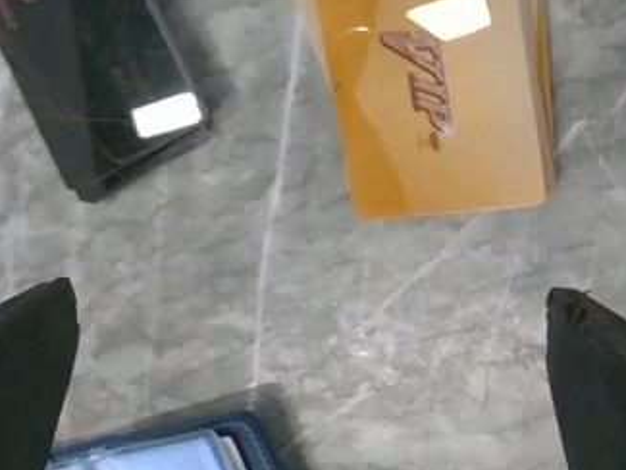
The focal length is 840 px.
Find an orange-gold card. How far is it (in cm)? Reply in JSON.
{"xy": [426, 2], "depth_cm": 21.6}
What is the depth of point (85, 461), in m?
0.308
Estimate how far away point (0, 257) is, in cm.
31.1
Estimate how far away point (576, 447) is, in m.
0.128
